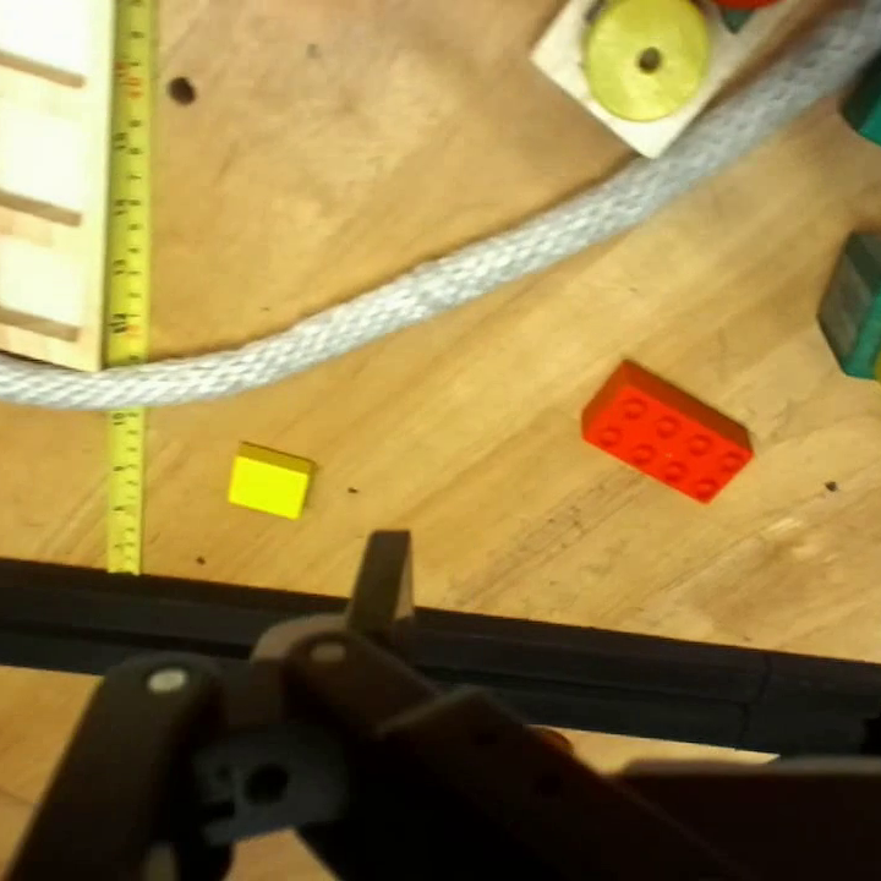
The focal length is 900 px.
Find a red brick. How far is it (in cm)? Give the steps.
Pixel: (667, 431)
Endpoints: (595, 393), (736, 474)
Apparent size = sqrt((736 - 595)**2 + (474 - 393)**2) = 163 px
Real size ~ 6.7 cm
Distance = focal length * real size / apparent size = 900 * 6.7 / 163 = 37.0 cm
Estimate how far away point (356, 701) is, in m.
0.105
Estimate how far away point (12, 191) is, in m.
0.327
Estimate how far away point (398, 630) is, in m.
0.131
